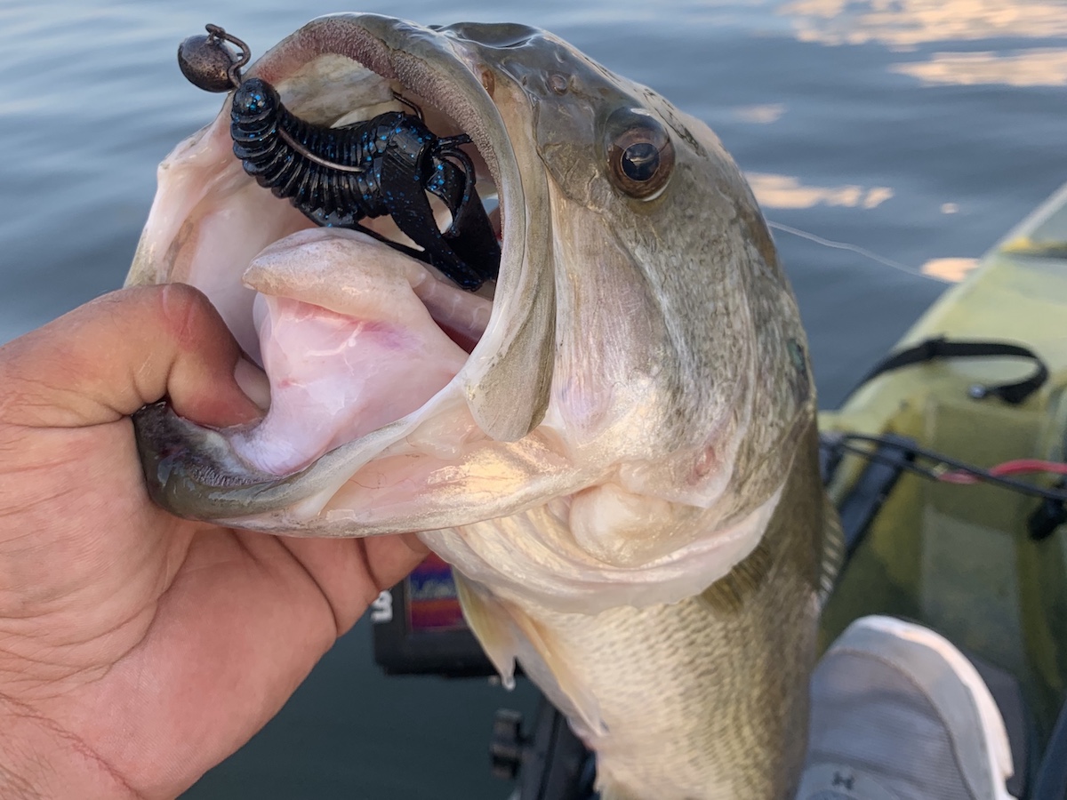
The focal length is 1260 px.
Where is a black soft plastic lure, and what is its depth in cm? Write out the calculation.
Pixel: (354, 165)
Opposite edges: (178, 63), (498, 249)
Span in pixels = √((498 - 178)² + (249 - 63)²) = 370 px
True span ≈ 7.0 cm
Depth = focal length × true span / span in pixels = 1260 × 7.0 / 370 = 23.8 cm
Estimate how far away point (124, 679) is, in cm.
29.1
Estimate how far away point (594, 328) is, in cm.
23.6
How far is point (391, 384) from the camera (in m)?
0.234
